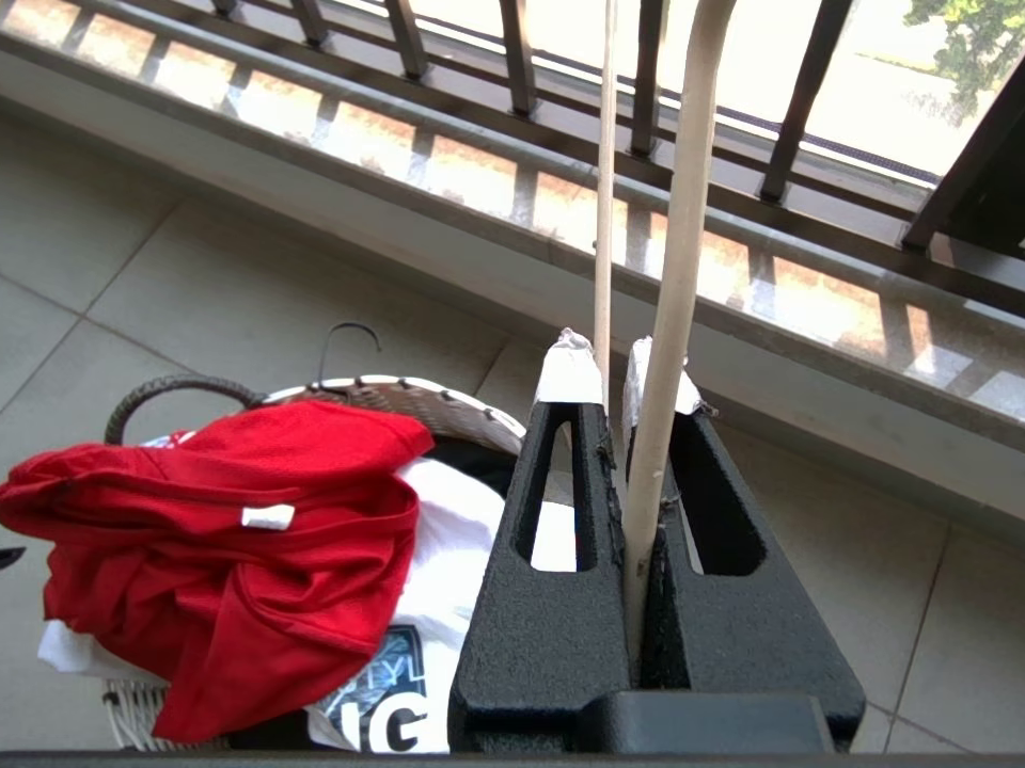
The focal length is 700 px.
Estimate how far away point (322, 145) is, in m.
0.74
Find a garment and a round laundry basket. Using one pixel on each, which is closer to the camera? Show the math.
Garment: pixel (238, 609), depth: about 43.5 cm
Round laundry basket: pixel (457, 417), depth: about 54.8 cm
Depths: 43.5 < 54.8
Answer: garment
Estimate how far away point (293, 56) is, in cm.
75.2
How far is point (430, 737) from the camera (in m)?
0.44
